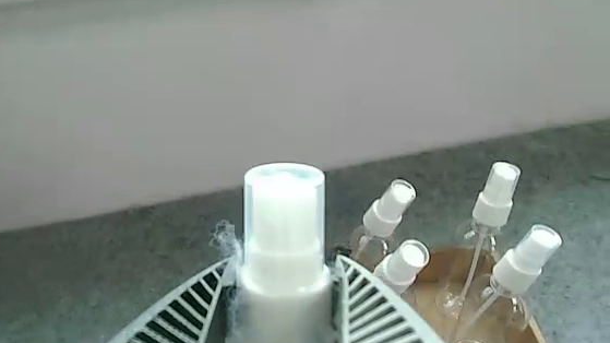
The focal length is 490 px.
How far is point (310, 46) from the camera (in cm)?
46.6
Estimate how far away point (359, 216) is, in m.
0.523
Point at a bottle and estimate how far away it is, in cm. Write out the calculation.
Location: (371, 240)
Endpoints: (365, 212), (394, 229)
Span in the image = √((394 - 365)² + (229 - 212)²) = 34 px
Physical span ≈ 2.3 cm
Depth = focal length × physical span / span in the image = 490 × 2.3 / 34 = 33.1 cm
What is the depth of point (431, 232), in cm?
50.2
